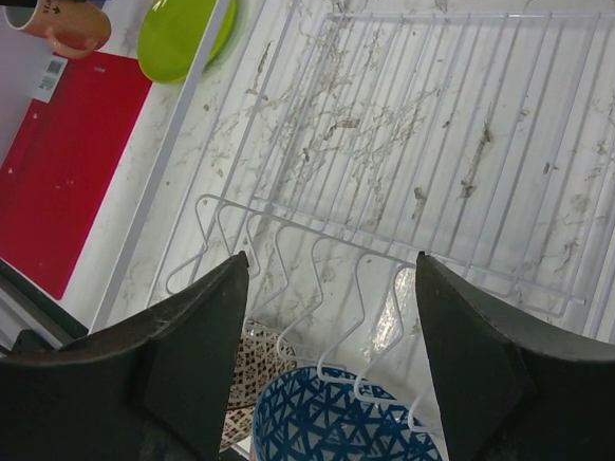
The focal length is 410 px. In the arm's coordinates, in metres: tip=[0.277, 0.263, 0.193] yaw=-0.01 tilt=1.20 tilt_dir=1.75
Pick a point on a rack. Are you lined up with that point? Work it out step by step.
Rack: at (444, 133)
Spot straight below the gripper: (439, 299)
Error right in the image: about 0.016 m
Error up in the image: about 0.128 m
Image right, in the arm's axes = (cos(yaw), sin(yaw)) = (cos(-0.01), sin(-0.01)) = (1.000, -0.010)
Image up, in the arm's axes = (-sin(yaw), cos(yaw)) = (0.010, 1.000)
Move = error right * image right + error up * image up = 0.016 * (1.000, -0.010) + 0.128 * (0.010, 1.000) = (0.017, 0.128) m
Target = tip + move = (0.277, 0.263) + (0.017, 0.128) = (0.294, 0.391) m
Distance to move = sqrt(0.017^2 + 0.128^2) = 0.129 m
Lined up (within 0.02 m)? 0.129 >= 0.02, so no
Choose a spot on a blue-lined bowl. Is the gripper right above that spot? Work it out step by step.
Blue-lined bowl: at (338, 425)
Spot straight below the gripper: (439, 299)
Error right in the image: about -0.066 m
Error up in the image: about -0.084 m
Image right, in the arm's axes = (cos(yaw), sin(yaw)) = (cos(-0.01), sin(-0.01)) = (1.000, -0.010)
Image up, in the arm's axes = (-sin(yaw), cos(yaw)) = (0.010, 1.000)
Move = error right * image right + error up * image up = -0.066 * (1.000, -0.010) + (-0.084) * (0.010, 1.000) = (-0.067, -0.083) m
Target = tip + move = (0.277, 0.263) + (-0.067, -0.083) = (0.210, 0.180) m
Distance to move = sqrt((-0.067)^2 + (-0.083)^2) = 0.107 m
Lined up (within 0.02 m)? 0.107 >= 0.02, so no
